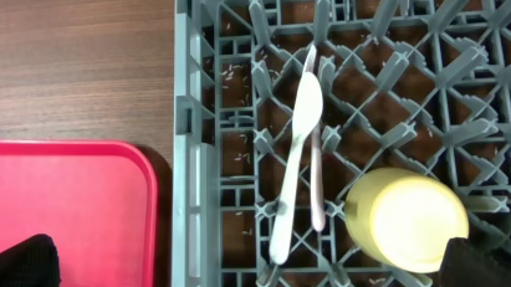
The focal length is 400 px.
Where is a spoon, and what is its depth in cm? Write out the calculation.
Location: (307, 111)
Opposite edges: (276, 262), (315, 76)
Apparent size = sqrt((315 - 276)^2 + (262 - 76)^2) = 190 px
Actual size ≈ 15.3 cm
Distance from the camera = focal length * actual size / apparent size = 400 * 15.3 / 190 = 32.2 cm
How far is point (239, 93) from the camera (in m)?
0.383
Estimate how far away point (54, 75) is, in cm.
42.6
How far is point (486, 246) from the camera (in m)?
0.319
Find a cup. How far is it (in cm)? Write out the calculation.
Location: (404, 209)
Opposite edges: (391, 263), (421, 175)
Apparent size = sqrt((421 - 391)^2 + (263 - 175)^2) = 93 px
Actual size ≈ 5.6 cm
Distance from the camera = focal length * actual size / apparent size = 400 * 5.6 / 93 = 24.1 cm
